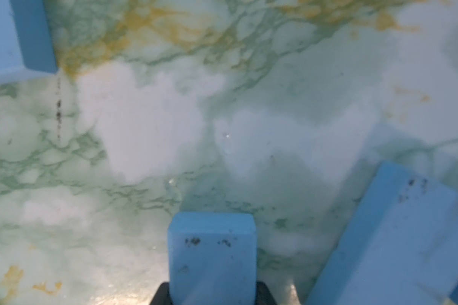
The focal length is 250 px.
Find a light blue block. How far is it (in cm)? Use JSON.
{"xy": [211, 240], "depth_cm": 7.6}
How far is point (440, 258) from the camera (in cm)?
7.4
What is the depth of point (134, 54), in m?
0.089
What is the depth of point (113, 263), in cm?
10.3
